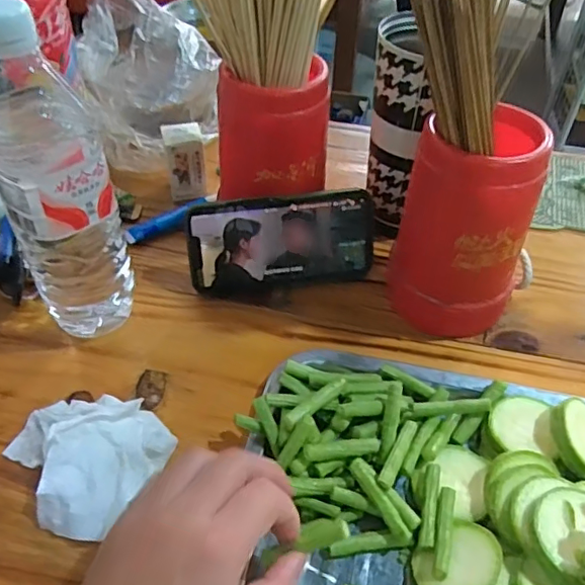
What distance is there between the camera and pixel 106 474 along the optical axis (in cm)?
34.0

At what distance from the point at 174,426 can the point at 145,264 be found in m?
0.163

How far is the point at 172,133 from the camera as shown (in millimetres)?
513

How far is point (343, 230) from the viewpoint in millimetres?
460

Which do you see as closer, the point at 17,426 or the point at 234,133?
the point at 17,426

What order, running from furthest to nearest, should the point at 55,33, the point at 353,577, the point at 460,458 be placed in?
the point at 55,33, the point at 460,458, the point at 353,577

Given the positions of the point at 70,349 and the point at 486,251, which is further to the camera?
the point at 70,349

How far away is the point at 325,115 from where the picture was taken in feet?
1.410

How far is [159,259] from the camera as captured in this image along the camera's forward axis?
19.69 inches

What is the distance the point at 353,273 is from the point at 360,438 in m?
0.161

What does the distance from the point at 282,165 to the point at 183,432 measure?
205 mm

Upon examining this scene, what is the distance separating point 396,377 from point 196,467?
0.162 metres

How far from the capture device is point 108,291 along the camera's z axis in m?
0.413

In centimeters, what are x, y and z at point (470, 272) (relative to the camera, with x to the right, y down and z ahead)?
(12.2, -1.4, 39.6)

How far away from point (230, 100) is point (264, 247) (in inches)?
4.40

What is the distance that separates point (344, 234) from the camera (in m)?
0.461

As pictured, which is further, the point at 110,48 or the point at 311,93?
the point at 110,48

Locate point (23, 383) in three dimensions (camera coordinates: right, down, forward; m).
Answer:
(-0.193, 0.065, 0.411)

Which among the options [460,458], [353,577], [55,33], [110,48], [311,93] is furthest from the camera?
[110,48]

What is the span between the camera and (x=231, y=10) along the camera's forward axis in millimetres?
373

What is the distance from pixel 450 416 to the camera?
376mm

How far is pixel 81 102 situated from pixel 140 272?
0.178 metres

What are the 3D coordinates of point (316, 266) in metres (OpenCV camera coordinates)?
(0.019, -0.021, 0.465)
